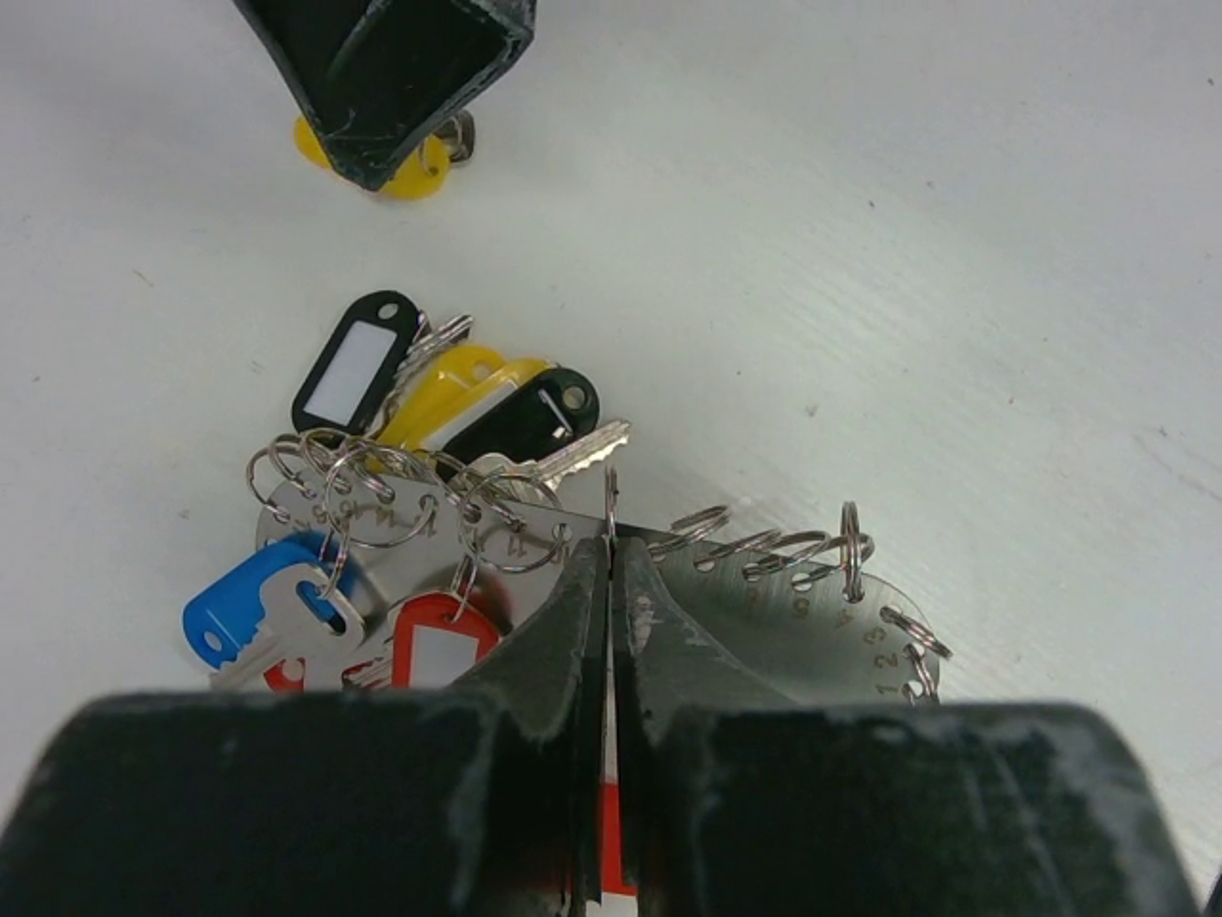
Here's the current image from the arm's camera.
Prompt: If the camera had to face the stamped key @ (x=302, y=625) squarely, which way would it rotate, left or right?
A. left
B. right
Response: A

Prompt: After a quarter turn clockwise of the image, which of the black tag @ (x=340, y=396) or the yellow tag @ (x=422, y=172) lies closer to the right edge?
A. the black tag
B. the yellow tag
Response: B

